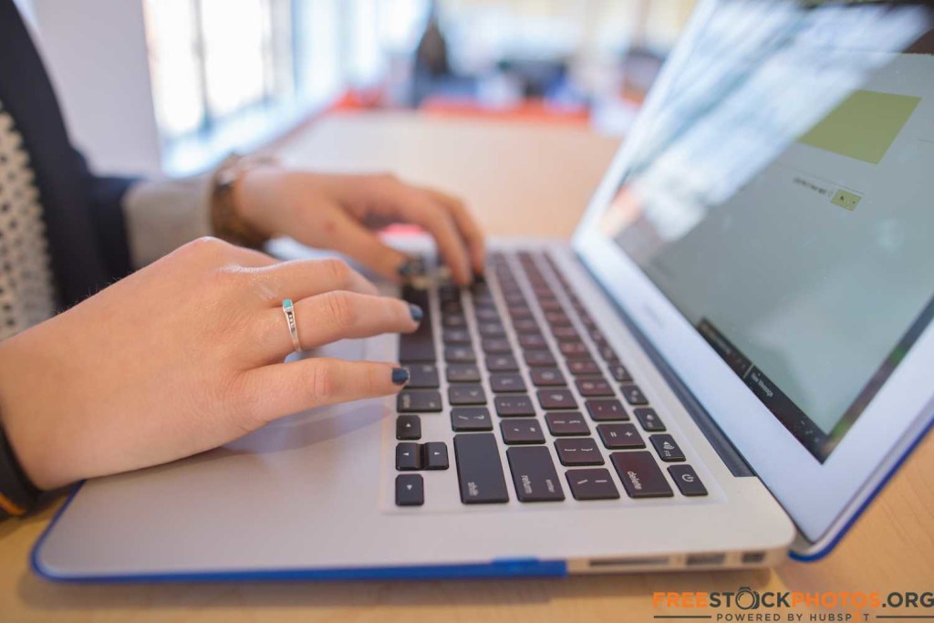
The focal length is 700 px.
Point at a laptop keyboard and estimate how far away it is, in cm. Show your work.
Pixel: (518, 384)
Opposite edges: (403, 297), (706, 493)
Size in pixels = √((706 - 403)² + (493 - 297)²) = 361 px
Real size ≈ 15.8 cm
Depth = focal length × real size / size in pixels = 700 × 15.8 / 361 = 30.6 cm
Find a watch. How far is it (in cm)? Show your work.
Pixel: (228, 205)
Opposite edges: (234, 244), (235, 154)
Size in pixels = √((235 - 234)² + (244 - 154)²) = 90 px
Real size ≈ 5.9 cm
Depth = focal length × real size / size in pixels = 700 × 5.9 / 90 = 45.9 cm
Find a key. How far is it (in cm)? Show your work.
Pixel: (479, 469)
Opposite edges: (471, 433), (489, 503)
Size in pixels = √((489 - 471)² + (503 - 433)²) = 72 px
Real size ≈ 2.7 cm
Depth = focal length × real size / size in pixels = 700 × 2.7 / 72 = 26.3 cm
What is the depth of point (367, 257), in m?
0.434
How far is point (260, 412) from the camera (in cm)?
26.4
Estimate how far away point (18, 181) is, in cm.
38.4
